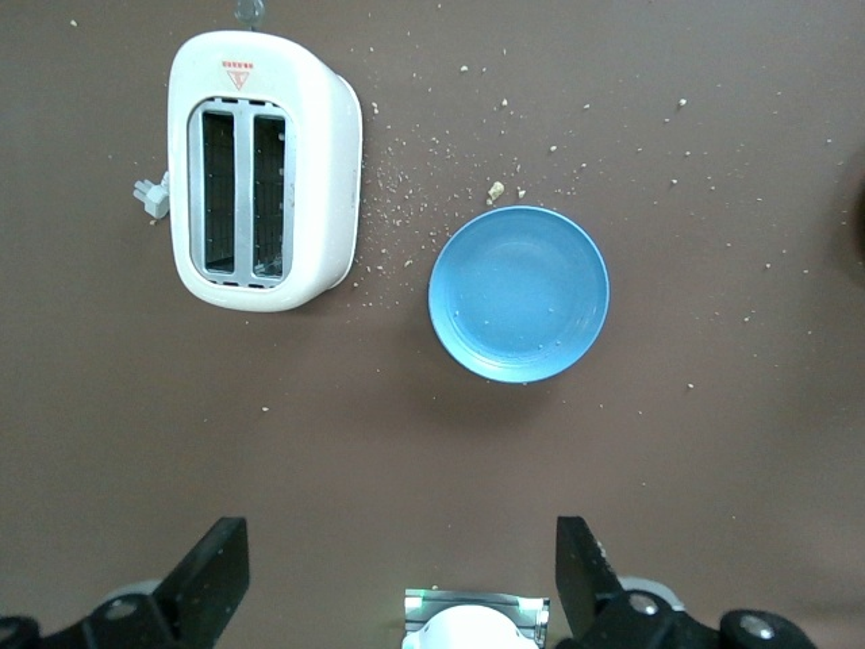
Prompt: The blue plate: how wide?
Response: 19.3 centimeters

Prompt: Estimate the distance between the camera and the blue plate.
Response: 59.0 centimeters

